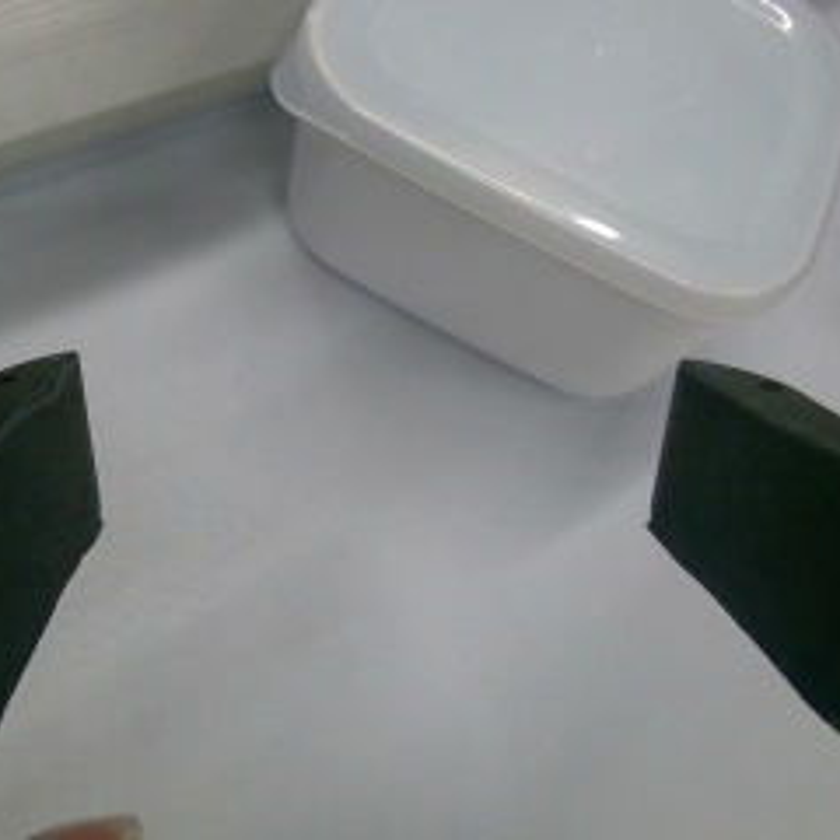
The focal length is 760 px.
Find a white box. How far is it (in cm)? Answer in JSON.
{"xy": [579, 180], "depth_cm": 16.0}
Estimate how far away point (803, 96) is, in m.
0.183
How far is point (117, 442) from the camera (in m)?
0.185
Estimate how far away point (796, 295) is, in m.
0.244
